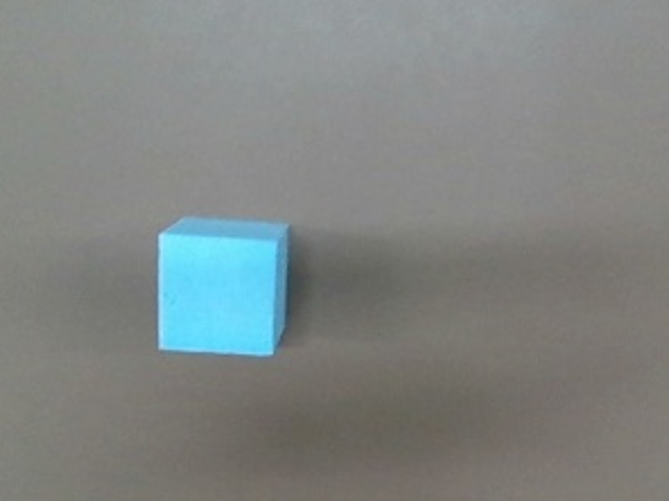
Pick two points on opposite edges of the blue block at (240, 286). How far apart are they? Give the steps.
True size ~ 6.3 cm
Endpoints: (159, 284), (286, 288)
Size in the image = sqrt((286 - 159)**2 + (288 - 284)**2) = 127 px
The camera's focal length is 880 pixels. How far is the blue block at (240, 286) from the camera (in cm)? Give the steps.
Depth = focal length * true size / size in the image = 880 * 6.3 / 127 = 43.7 cm
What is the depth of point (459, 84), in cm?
47.7
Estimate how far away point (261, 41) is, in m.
0.468
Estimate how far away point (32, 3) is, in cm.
45.9
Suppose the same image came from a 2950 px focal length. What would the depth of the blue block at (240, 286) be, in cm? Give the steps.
Depth = focal length * true size / size in the image = 2950 * 6.3 / 127 = 146.3 cm
